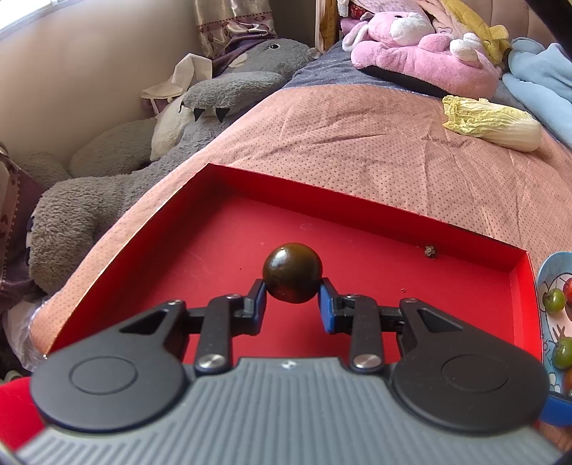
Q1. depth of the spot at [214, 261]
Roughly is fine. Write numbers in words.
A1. twenty-two centimetres

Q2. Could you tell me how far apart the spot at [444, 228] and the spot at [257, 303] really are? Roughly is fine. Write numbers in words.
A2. seventeen centimetres

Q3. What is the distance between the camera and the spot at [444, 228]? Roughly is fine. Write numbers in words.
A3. twenty centimetres

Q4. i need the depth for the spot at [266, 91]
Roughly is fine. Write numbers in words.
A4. eighty centimetres

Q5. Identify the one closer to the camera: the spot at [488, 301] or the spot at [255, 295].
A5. the spot at [255, 295]

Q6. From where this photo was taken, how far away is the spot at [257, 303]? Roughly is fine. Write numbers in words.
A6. eleven centimetres

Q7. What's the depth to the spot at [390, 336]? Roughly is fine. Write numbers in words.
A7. sixteen centimetres

